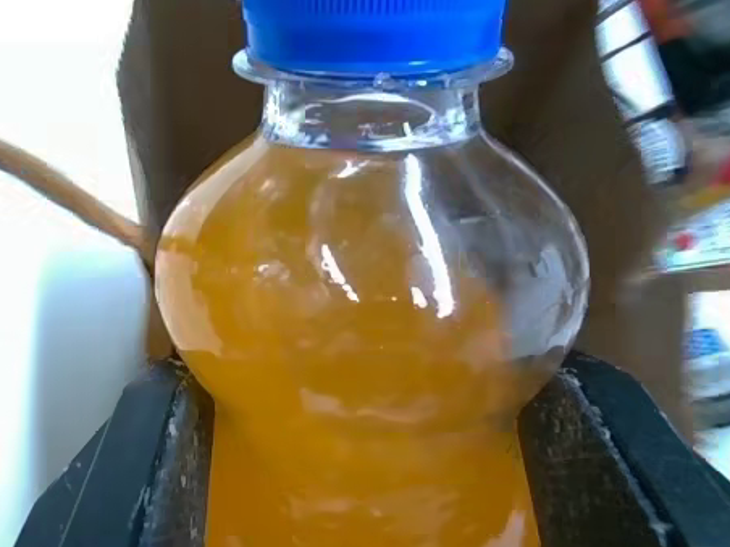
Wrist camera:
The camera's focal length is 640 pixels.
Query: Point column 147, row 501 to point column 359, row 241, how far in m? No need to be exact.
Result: Estimated: 0.04m.
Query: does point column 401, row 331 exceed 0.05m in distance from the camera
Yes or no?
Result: Yes.
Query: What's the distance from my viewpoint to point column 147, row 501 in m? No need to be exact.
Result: About 0.06m from the camera.
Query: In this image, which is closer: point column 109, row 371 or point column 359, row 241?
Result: The closer one is point column 359, row 241.
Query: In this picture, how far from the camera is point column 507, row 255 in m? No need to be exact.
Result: The camera is 0.08m from point column 507, row 255.
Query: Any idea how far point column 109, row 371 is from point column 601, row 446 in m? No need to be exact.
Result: I'd say 0.18m.
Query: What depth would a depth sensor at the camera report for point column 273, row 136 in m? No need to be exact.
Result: Depth: 0.08m.
